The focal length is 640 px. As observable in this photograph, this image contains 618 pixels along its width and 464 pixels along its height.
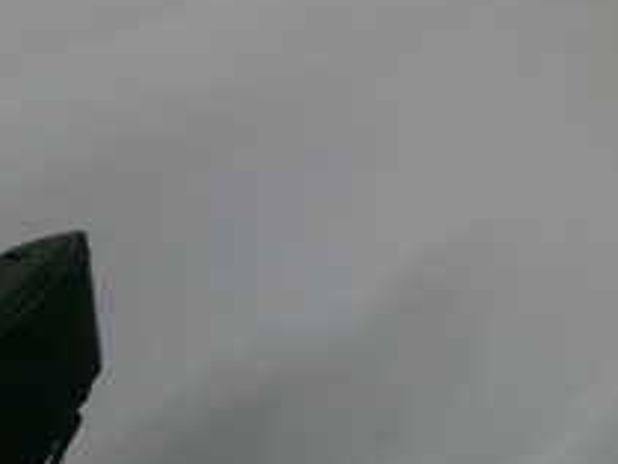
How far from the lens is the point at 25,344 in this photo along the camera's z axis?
2.95 inches

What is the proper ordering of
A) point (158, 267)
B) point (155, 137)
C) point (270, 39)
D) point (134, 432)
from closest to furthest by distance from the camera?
point (134, 432) < point (158, 267) < point (155, 137) < point (270, 39)

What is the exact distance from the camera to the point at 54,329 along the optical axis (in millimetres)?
82

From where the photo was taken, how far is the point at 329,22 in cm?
20.6

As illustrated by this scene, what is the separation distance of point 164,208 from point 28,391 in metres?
0.090

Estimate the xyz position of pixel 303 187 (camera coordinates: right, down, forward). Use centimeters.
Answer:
(-0.2, -1.2, 16.9)

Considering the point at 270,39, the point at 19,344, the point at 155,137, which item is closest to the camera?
the point at 19,344

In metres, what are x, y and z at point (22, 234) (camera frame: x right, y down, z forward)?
(-0.069, 0.001, 0.155)

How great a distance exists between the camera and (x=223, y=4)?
20.7 centimetres

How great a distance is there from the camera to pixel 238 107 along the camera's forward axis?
183mm

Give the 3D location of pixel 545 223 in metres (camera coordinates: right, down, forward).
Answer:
(0.062, -0.002, 0.168)

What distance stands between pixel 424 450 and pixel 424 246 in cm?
5.0

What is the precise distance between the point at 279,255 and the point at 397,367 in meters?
0.039

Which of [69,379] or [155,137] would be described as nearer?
[69,379]

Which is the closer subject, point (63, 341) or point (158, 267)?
point (63, 341)

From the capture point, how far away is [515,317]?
0.499 ft

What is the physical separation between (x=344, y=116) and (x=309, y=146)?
16 mm

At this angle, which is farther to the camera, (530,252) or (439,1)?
(439,1)

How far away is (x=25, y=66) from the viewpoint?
0.186m

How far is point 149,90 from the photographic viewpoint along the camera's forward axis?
184 millimetres

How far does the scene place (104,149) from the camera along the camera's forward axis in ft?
0.562

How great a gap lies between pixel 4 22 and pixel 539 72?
16.7cm

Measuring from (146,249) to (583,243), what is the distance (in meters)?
0.111
